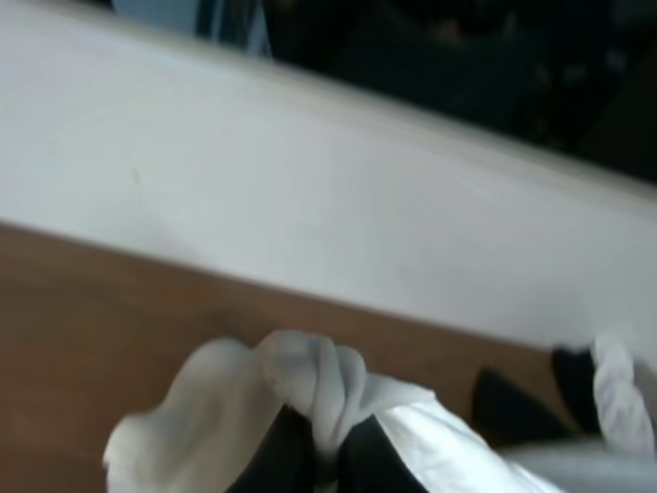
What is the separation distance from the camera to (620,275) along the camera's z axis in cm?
79.4

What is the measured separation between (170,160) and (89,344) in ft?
0.96

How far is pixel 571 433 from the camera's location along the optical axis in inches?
31.03

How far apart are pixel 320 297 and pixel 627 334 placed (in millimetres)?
632

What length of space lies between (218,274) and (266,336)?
15.3 centimetres

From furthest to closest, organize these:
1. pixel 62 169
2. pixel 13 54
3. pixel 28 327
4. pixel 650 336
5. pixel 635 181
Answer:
pixel 650 336 → pixel 635 181 → pixel 62 169 → pixel 28 327 → pixel 13 54

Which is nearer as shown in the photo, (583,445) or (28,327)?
(28,327)

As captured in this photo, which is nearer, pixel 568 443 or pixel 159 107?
pixel 159 107

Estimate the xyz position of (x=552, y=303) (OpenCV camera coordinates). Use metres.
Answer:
(0.427, 0.108, 0.847)

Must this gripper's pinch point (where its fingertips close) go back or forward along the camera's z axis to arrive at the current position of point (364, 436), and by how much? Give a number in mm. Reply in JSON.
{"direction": "back", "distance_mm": 28}

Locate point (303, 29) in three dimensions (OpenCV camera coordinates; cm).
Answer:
(-3.5, -29.6, 60.4)

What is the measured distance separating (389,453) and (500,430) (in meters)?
0.79

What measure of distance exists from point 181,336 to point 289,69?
0.43 metres

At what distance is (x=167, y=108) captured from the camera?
609 millimetres

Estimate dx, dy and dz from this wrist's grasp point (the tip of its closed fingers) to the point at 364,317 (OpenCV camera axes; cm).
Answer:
(7.0, 10.0, 75.1)

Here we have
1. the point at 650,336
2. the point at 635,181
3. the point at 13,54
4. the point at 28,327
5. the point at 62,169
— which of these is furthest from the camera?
the point at 650,336

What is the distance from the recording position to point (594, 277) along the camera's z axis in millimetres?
798

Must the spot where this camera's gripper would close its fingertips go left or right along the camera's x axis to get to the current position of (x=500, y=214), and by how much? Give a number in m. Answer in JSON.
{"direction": "right", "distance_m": 0.276}

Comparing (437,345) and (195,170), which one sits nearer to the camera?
(195,170)

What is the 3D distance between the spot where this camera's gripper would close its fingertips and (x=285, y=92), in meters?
0.55

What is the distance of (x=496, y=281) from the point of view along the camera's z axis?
81.3 cm

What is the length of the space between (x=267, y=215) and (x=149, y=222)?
20.1cm

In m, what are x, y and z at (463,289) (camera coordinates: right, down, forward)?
(0.251, 0.080, 0.828)

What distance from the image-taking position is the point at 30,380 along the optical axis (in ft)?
1.89

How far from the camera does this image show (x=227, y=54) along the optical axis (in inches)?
23.14

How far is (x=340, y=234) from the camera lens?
748mm

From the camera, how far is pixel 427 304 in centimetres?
85.7
